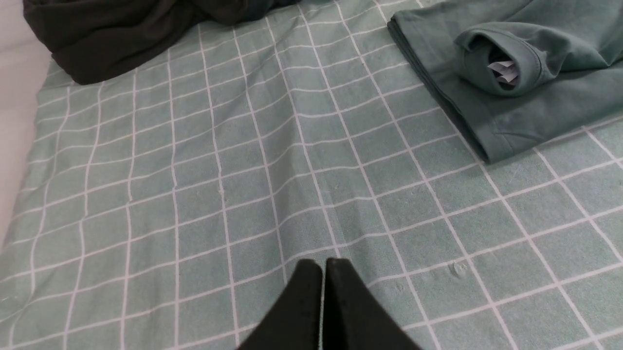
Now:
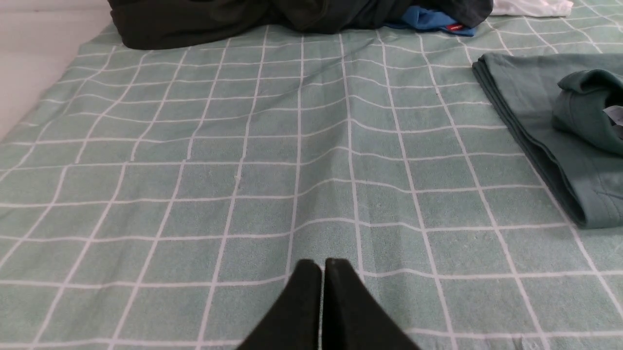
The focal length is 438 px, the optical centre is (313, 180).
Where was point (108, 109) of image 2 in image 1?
[91, 156]
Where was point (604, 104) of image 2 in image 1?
[488, 59]
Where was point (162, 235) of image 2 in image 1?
[180, 257]
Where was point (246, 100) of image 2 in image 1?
[204, 114]
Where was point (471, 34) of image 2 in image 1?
out of view
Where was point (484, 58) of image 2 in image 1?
[395, 18]
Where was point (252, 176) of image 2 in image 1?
[232, 186]
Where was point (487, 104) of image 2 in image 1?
[405, 64]
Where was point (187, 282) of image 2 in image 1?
[212, 289]
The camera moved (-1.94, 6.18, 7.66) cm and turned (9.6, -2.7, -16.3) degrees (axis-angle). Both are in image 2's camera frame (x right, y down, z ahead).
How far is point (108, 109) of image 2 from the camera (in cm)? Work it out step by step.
Same point in image 1: (91, 156)
Lens distortion: small
Corrected for the turn = (91, 156) rotated by (-9.6, 2.7, 16.3) degrees = (122, 171)
Shift in y = 171 - 109 = 62 px
Pixels from centre = 171 - 180 = -9 px
Depth = (focal length * move down - pixels from centre * move ahead) / shift = (438 * 6.18 - (-9) * 7.66) / 62 = (2706.84 - (-68.94)) / 62 = 2775.78 / 62 = 44.8 cm
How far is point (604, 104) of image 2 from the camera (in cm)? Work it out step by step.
Same point in image 1: (488, 59)
Lens distortion: small
Corrected for the turn = (488, 59) rotated by (-9.6, 2.7, 16.3) degrees = (525, 189)
Shift in y = 189 - 104 = 85 px
Pixels from centre = 189 - 180 = 9 px
Depth = (focal length * move down - pixels from centre * move ahead) / shift = (438 * 6.18 - 9 * 7.66) / 85 = (2706.84 - 68.94) / 85 = 2637.9 / 85 = 31.0 cm
